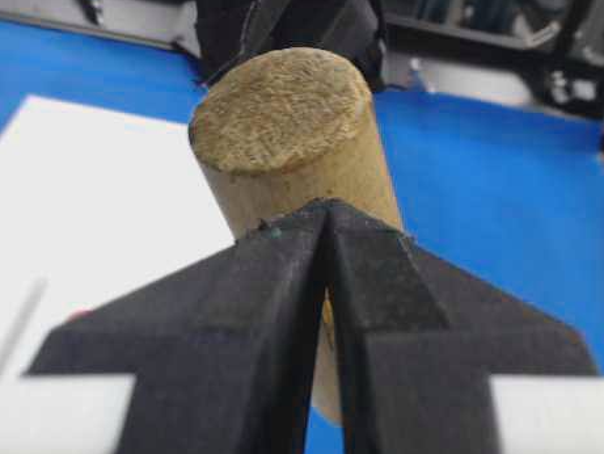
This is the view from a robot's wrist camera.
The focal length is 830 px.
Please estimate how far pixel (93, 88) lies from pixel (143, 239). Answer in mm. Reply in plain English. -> About 210 mm apart.
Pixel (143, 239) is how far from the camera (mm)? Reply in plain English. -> It's roughly 576 mm from the lens.
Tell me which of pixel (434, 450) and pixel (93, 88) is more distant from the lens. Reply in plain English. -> Pixel (93, 88) is the farther one.
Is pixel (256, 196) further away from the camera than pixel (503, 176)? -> no
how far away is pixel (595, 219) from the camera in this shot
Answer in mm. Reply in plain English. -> The depth is 711 mm.
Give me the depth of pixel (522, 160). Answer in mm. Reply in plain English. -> 769 mm from the camera.
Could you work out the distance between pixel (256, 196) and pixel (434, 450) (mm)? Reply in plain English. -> It's about 107 mm.
